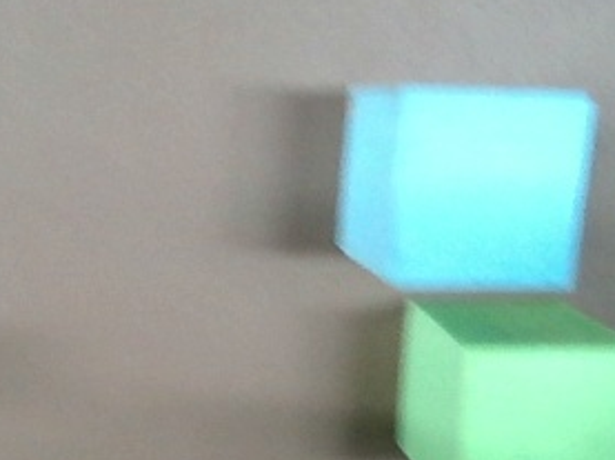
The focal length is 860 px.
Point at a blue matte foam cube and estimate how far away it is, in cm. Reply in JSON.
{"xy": [462, 178], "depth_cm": 25.4}
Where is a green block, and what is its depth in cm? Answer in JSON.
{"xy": [520, 392], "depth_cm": 27.4}
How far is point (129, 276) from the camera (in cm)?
31.2
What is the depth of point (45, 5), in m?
0.291
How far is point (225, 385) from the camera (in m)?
0.324
